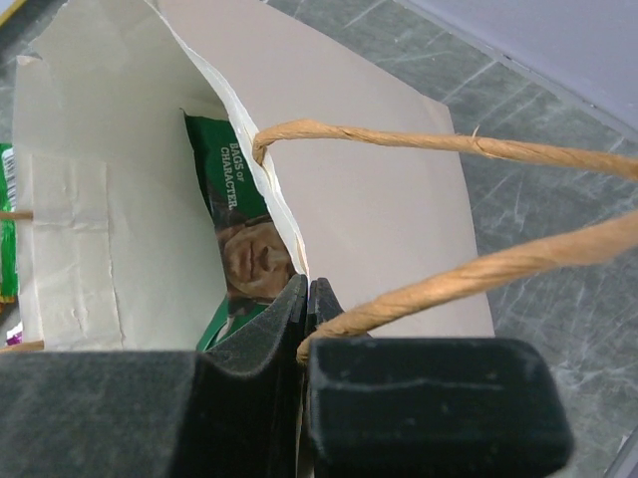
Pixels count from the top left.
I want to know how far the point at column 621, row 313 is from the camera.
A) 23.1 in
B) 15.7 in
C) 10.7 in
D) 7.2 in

B)

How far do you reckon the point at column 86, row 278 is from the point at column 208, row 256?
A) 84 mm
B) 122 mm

A)

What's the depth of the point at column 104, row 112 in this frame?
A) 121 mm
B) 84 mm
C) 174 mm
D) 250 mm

D)

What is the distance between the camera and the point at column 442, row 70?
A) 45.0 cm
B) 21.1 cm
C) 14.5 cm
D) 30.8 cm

A)

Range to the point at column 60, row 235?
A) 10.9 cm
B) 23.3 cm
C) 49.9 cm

B)

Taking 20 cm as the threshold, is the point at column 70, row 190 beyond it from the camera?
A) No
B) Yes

B)

